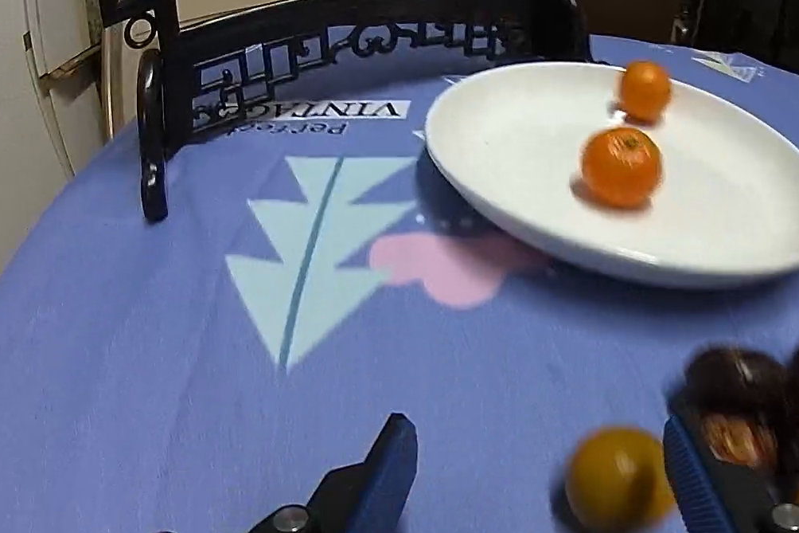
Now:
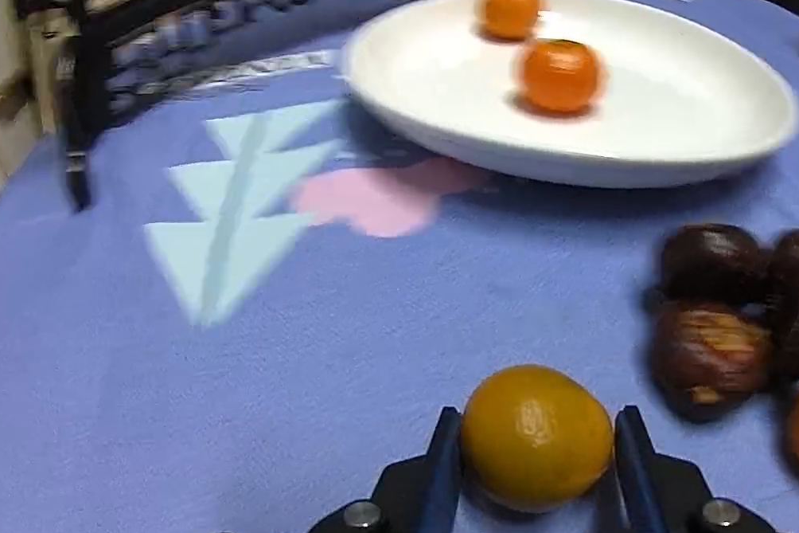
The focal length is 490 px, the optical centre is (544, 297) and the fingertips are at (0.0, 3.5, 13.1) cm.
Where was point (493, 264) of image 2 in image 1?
[548, 348]
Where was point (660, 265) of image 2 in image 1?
[693, 376]
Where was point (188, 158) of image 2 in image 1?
[268, 193]
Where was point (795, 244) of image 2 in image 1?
out of view
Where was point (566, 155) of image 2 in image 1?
[622, 255]
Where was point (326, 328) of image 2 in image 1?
[398, 387]
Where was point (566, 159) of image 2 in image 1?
[622, 258]
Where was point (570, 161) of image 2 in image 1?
[626, 260]
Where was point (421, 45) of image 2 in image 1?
[496, 118]
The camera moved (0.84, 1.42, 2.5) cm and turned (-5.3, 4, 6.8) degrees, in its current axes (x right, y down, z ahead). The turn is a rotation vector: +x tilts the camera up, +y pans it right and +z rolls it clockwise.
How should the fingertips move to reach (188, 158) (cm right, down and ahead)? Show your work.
Same point in image 1: (268, 193)
Lens distortion: too large to triangulate
Depth ~ 20.8 cm
Right of the camera ~ -19.5 cm
Down from the camera ~ -7.6 cm
From the fingertips = (right, down, depth) - fingertips = (-19.5, -7.6, 20.8) - (0.0, 3.5, 13.1) = (-19.5, -11.1, 7.7) cm
Would closing now pinch that exact spot? no
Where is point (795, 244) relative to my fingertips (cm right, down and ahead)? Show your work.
Same point in image 1: out of view, so can't triangulate
Depth ~ 17.3 cm
Right of the camera ~ 9.8 cm
Down from the camera ~ -2.1 cm
From the fingertips = (right, down, depth) - fingertips = (9.8, -2.1, 17.3) - (0.0, 3.5, 13.1) = (9.8, -5.6, 4.2) cm
Would closing now pinch that exact spot? no
